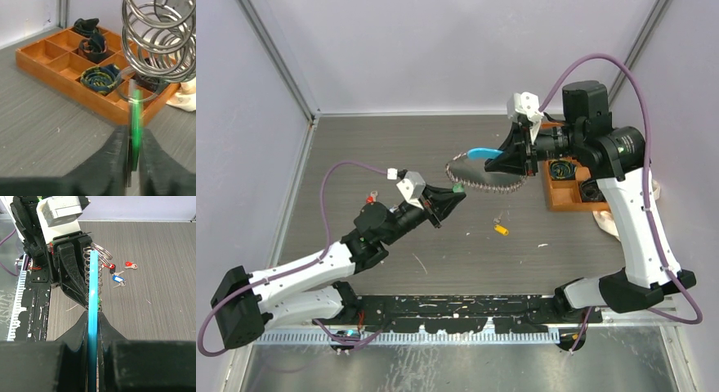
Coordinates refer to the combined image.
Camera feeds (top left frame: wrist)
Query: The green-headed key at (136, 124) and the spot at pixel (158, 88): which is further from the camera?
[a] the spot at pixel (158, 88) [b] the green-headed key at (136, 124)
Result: [a]
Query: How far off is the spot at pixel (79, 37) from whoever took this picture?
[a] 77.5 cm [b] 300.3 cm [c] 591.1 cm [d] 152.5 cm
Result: [a]
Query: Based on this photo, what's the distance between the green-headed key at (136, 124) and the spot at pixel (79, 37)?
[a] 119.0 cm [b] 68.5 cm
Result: [b]
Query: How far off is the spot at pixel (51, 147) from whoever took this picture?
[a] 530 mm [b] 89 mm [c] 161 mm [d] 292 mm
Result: [a]
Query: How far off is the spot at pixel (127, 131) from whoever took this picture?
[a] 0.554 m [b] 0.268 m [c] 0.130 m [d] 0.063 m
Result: [c]
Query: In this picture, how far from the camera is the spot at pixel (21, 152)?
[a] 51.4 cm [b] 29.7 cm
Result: [a]
